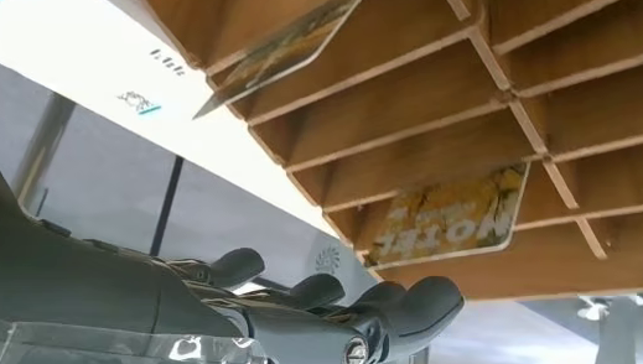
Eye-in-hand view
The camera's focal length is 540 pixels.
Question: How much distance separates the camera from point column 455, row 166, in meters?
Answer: Its depth is about 0.191 metres.

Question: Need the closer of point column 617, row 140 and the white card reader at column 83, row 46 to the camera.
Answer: Going with point column 617, row 140.

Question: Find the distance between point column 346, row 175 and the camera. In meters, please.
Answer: Looks like 0.225 metres.

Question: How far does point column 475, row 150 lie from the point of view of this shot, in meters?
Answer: It's roughly 0.189 metres from the lens.

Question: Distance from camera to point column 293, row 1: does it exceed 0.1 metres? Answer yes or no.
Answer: yes

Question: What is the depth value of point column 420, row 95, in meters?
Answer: It's 0.184 metres away.

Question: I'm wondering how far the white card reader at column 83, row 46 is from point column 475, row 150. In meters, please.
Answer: Around 0.215 metres, point to point.

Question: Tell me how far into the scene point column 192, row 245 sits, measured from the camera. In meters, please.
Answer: 3.215 metres.

